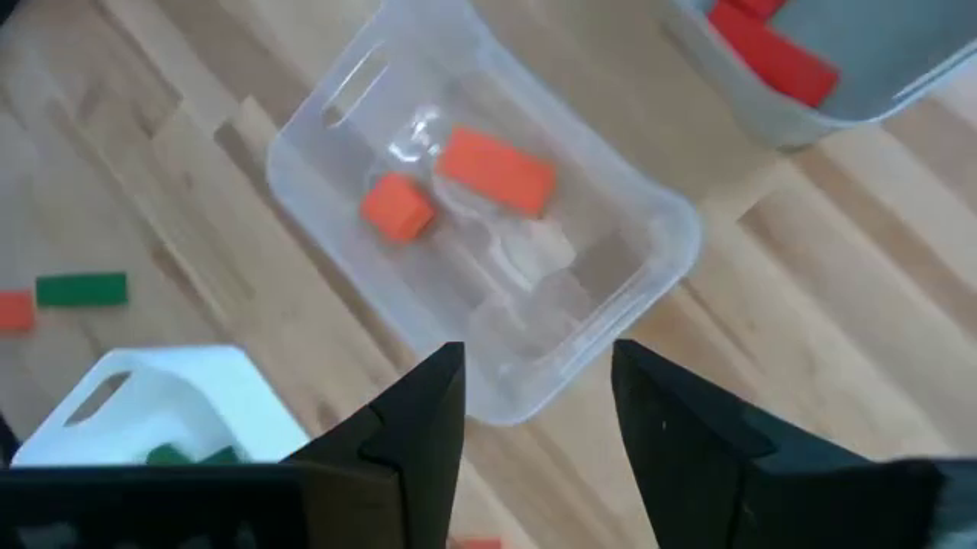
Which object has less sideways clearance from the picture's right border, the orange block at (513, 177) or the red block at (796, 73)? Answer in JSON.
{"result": "the red block"}
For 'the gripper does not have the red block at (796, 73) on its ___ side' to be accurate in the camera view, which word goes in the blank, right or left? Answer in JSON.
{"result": "left"}
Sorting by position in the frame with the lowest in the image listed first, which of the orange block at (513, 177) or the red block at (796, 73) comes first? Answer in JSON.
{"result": "the orange block"}
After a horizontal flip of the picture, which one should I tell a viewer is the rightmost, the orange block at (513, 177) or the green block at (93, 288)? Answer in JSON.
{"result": "the green block"}
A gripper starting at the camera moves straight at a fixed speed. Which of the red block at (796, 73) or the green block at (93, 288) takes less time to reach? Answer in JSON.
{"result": "the red block"}
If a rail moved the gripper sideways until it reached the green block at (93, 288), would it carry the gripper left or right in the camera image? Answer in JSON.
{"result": "left"}
